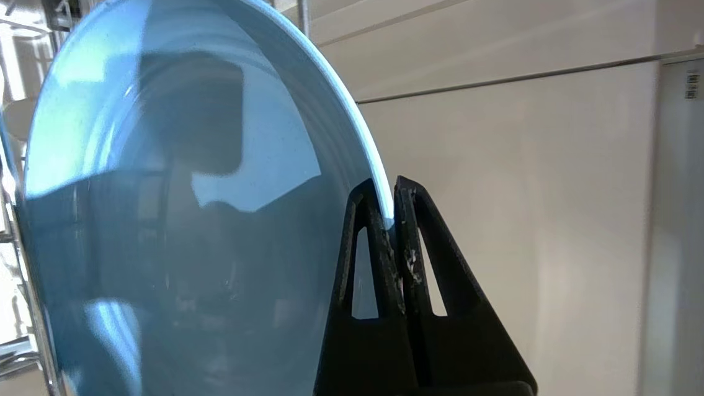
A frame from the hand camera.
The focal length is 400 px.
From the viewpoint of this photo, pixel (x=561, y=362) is 11.7 inches away.
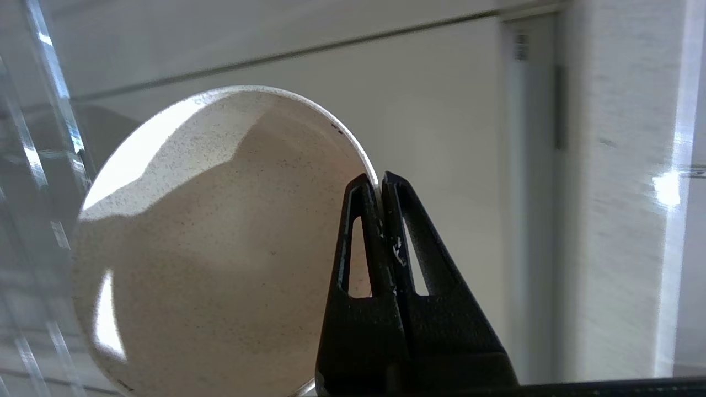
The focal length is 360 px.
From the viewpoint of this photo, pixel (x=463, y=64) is 8.3 inches away.
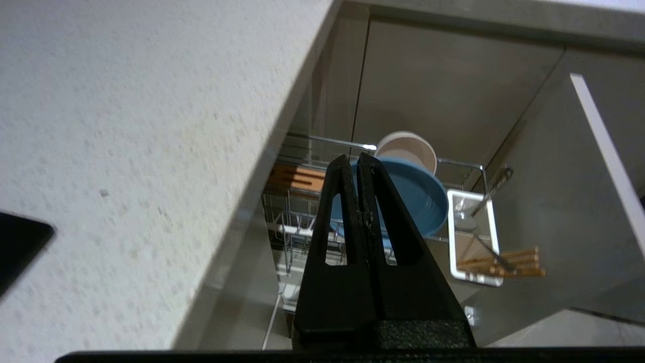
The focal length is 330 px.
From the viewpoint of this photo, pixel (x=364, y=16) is 21.4 inches away.
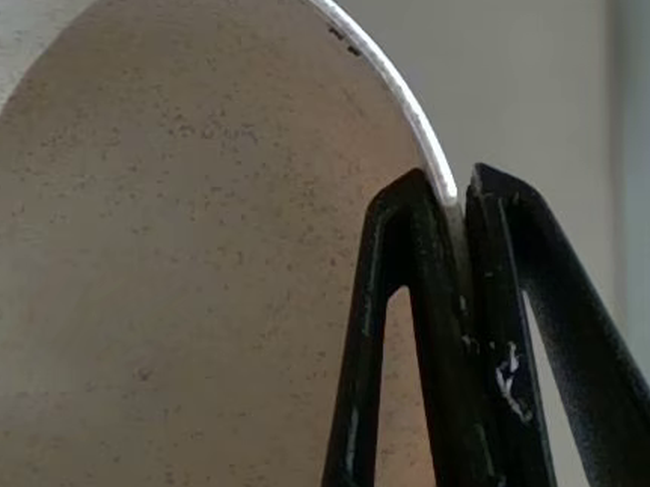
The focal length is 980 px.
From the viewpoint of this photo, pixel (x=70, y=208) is 7.3 inches away.
